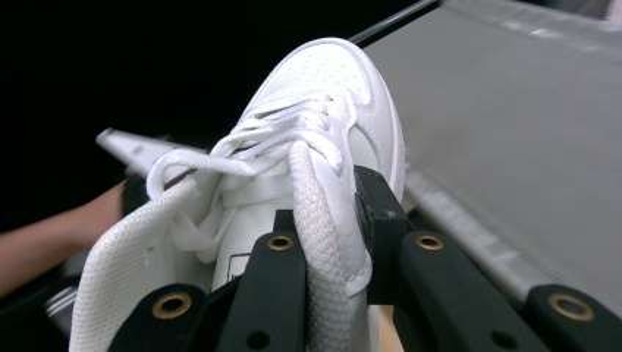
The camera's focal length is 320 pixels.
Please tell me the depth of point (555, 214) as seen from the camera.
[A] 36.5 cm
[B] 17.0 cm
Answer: [A]
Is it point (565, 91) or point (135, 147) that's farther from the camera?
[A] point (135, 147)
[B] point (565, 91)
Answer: [B]
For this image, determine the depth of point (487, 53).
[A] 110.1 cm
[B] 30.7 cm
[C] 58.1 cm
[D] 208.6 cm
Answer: [C]
